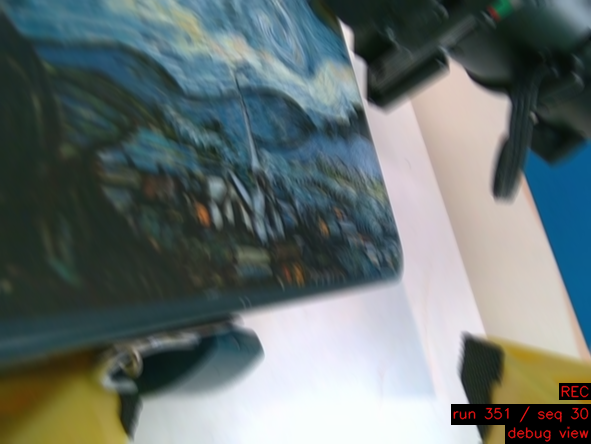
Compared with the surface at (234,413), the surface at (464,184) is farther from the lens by 498 mm.
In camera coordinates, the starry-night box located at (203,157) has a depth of 59 mm.
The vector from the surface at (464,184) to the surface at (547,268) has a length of 186 mm.
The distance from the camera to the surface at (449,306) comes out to 441 mm.
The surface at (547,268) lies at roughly 571 mm from the camera.
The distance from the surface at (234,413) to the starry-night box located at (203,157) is 116 mm.
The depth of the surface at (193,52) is 65 mm.
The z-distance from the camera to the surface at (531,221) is 584 mm.
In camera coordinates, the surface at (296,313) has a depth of 190 mm.
